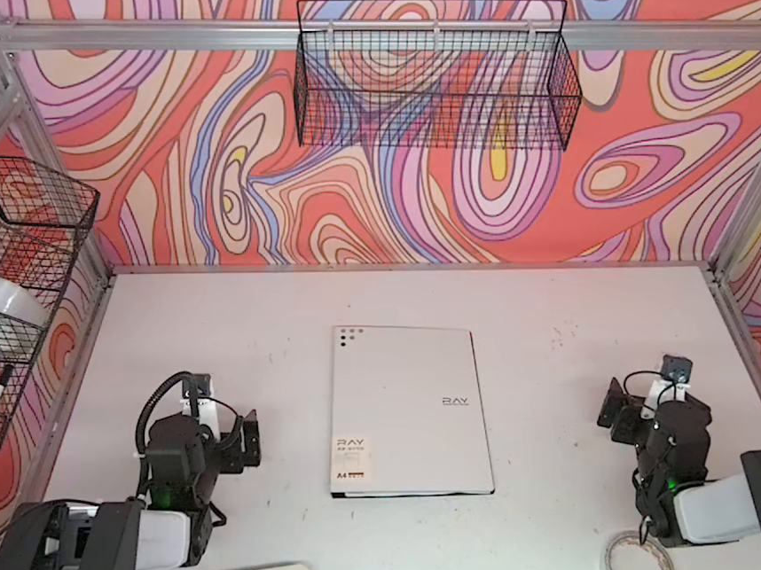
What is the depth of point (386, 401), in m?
1.032
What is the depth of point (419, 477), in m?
0.939
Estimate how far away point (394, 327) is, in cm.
113.1
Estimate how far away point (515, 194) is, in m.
1.174
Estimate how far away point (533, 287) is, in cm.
123.2
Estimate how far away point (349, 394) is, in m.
1.036
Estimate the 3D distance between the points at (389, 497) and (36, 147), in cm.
78.1
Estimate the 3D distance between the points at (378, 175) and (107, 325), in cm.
54.7
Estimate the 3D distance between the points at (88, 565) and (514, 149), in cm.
90.5
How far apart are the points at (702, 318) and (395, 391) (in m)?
0.595
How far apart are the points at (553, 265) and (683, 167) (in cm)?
29.8
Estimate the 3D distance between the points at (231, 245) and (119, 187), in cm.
21.7
